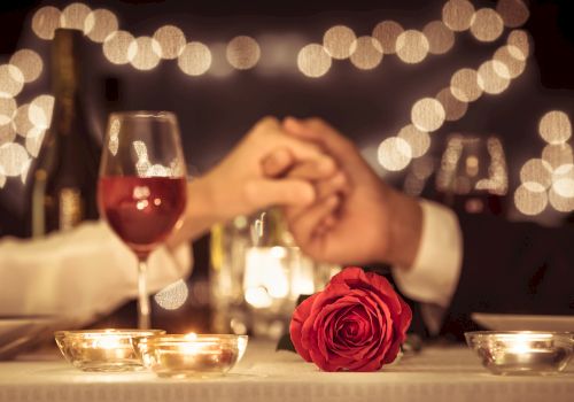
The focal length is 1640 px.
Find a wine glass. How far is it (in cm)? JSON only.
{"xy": [141, 185], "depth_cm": 140.4}
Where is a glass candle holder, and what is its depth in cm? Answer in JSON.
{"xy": [191, 354], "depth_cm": 112.9}
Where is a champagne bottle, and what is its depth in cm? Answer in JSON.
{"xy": [66, 148], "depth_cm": 201.2}
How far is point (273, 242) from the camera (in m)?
1.815
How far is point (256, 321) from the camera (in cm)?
182.3
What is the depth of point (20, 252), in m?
1.909
